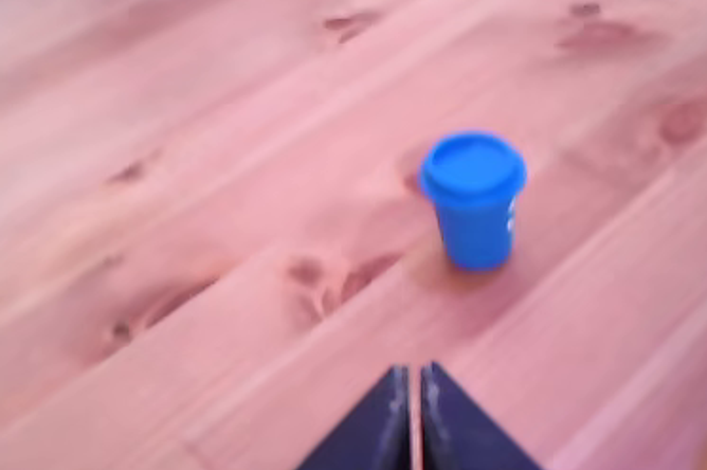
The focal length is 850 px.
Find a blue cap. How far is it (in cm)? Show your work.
Position in the image: (471, 171)
Endpoints: (423, 169), (525, 169)
Size in the image = 525 - 423 = 102 px
Real size ≈ 3.4 cm
Distance from the camera = focal length * real size / size in the image = 850 * 3.4 / 102 = 28.3 cm
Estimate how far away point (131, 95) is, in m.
0.433
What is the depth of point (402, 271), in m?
0.314
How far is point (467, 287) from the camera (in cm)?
30.4
